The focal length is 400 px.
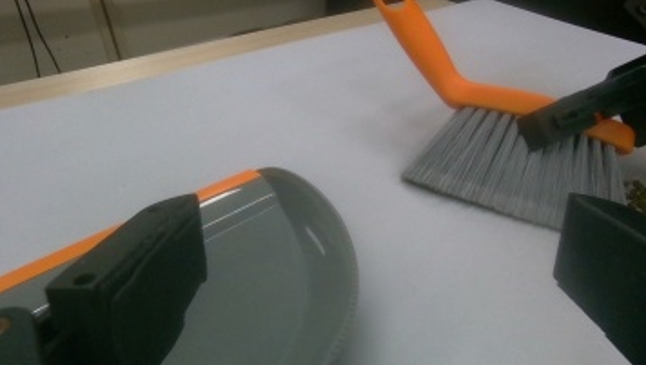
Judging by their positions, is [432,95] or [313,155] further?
[432,95]

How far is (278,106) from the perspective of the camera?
338 mm

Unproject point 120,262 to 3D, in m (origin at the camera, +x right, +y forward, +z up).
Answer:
(-0.033, 0.065, -0.013)

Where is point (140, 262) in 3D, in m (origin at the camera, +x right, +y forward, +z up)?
(-0.031, 0.069, -0.014)

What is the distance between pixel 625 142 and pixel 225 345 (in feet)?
0.818

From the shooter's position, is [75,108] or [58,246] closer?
[58,246]

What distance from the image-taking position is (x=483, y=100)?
250mm

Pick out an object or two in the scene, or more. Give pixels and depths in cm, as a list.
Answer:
- pan [254,286]: 19.8 cm

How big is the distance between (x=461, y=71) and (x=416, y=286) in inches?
11.31

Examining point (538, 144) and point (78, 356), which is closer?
point (78, 356)

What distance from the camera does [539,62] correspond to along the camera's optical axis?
0.440m

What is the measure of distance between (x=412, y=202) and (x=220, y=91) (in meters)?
0.202

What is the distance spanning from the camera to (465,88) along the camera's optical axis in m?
0.254

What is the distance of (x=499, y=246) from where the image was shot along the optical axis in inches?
8.85

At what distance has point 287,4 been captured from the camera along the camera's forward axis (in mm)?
1616

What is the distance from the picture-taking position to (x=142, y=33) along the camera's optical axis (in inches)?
54.00

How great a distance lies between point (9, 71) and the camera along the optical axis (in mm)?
1157

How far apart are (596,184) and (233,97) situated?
28.0 cm
